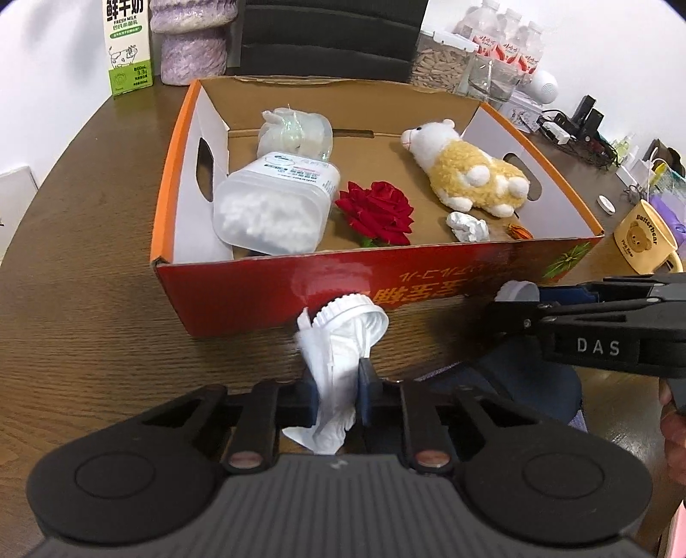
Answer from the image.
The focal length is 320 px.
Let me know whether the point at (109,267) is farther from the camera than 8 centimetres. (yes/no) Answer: Yes
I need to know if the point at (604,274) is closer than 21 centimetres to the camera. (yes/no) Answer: No
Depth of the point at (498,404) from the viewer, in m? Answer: Approx. 0.08 metres
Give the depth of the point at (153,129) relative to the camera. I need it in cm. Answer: Approx. 29 centimetres
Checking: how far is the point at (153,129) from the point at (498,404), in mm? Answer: Approx. 401 millimetres
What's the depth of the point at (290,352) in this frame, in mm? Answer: Approx. 181 millimetres
